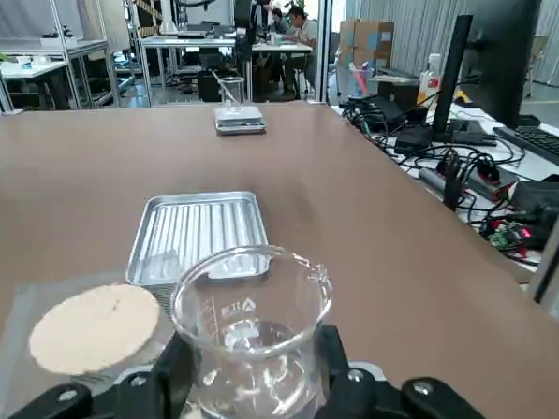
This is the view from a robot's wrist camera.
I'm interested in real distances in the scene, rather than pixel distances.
The spot at pixel (x=95, y=295) is how far from the spot at pixel (x=240, y=355)? Roughly is fine. 20 centimetres
What's the distance from my viewpoint to the spot at pixel (x=549, y=394)? Roughly is fine. 35 centimetres
When you look at this photo, can you tell me which of the two, the spot at pixel (x=463, y=344) or the spot at pixel (x=17, y=67), is positioned farther away from the camera that took it? the spot at pixel (x=17, y=67)
Find the depth of the spot at pixel (x=230, y=303). Roughly is fine. 17 centimetres
Find the real distance, not the image one, between the spot at pixel (x=17, y=67) and the spot at pixel (x=463, y=344). Roughly is fine. 292 centimetres
What's the z-distance of the spot at pixel (x=95, y=295) from the camera? Roughly is fine. 28 centimetres
Going by depth from the camera, is the spot at pixel (x=240, y=355) the nearer one relative to the spot at pixel (x=61, y=392)? no
I'm wondering how far the spot at pixel (x=230, y=303) is from the spot at pixel (x=61, y=392). Roughly is fine. 8 centimetres
